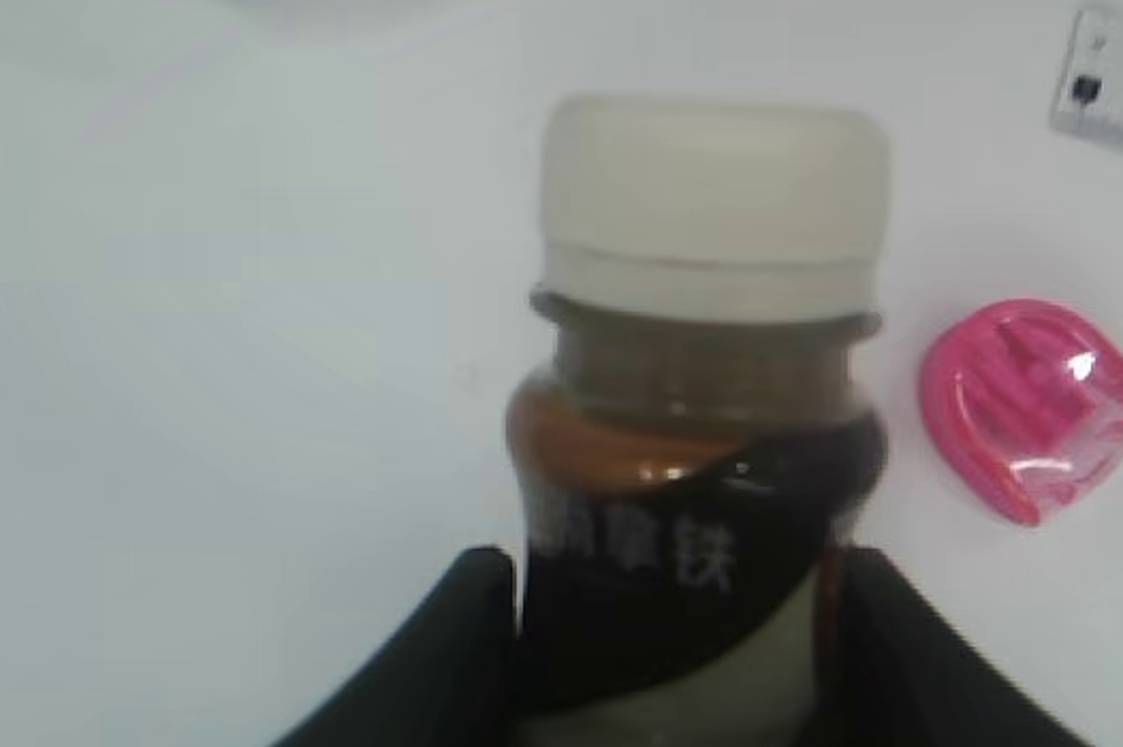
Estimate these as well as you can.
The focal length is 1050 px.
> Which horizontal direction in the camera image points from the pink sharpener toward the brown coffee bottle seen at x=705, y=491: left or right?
left
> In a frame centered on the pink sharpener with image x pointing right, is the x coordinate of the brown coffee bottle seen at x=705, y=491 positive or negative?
negative
